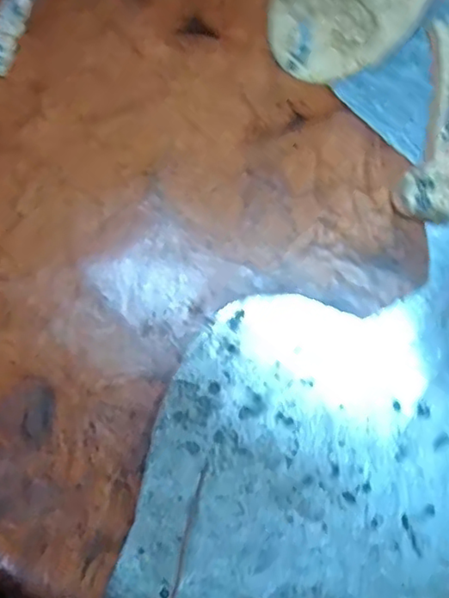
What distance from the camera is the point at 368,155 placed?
1.815 ft

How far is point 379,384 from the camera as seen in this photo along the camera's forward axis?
19.70 inches

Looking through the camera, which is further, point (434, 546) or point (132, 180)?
point (132, 180)

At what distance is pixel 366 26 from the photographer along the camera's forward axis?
0.578 metres

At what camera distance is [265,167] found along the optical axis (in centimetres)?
56.0

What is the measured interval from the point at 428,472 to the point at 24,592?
32.7 centimetres

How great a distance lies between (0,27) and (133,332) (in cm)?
34.6

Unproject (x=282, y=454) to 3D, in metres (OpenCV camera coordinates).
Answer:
(0.048, 0.127, 0.493)

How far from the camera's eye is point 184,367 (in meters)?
0.520

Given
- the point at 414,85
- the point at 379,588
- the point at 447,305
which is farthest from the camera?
the point at 414,85

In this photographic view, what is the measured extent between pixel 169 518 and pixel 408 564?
18.7cm

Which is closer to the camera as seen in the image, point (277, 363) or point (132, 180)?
point (277, 363)

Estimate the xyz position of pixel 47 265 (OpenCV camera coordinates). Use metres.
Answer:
(-0.158, -0.030, 0.558)

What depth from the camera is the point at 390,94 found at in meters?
0.566

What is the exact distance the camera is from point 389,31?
0.576m

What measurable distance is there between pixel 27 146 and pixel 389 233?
34.6 cm

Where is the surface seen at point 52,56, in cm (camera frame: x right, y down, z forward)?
(-16.5, -23.5, 59.7)

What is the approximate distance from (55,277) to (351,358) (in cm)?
27.1

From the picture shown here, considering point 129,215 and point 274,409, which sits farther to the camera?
point 129,215

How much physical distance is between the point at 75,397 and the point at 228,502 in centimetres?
15.5

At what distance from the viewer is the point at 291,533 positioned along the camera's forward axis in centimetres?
47.1

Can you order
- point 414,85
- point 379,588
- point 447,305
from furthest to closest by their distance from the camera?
1. point 414,85
2. point 447,305
3. point 379,588

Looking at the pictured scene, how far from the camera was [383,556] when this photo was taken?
18.09 inches
